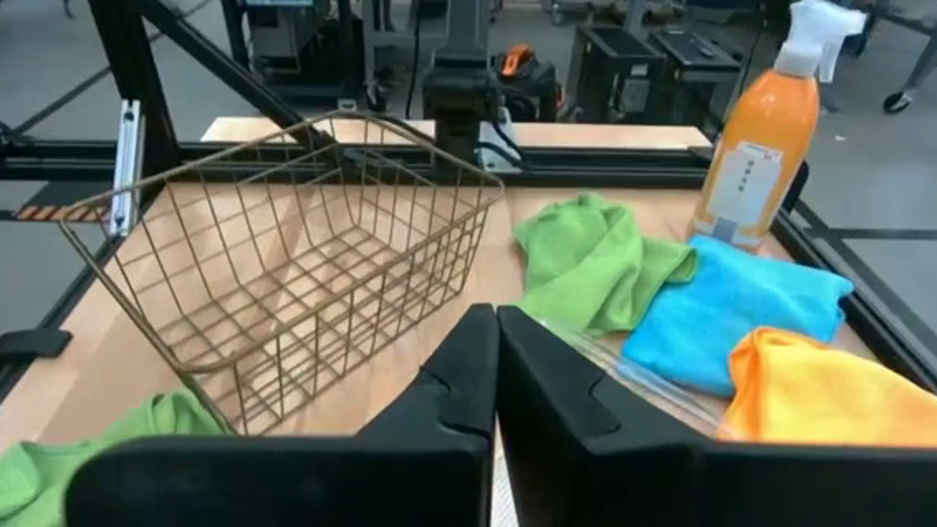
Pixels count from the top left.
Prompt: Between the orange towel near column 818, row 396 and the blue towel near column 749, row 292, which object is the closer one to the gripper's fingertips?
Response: orange towel

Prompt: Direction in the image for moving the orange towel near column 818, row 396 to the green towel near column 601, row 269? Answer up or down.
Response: up

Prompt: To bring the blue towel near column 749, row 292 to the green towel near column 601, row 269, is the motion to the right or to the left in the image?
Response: left

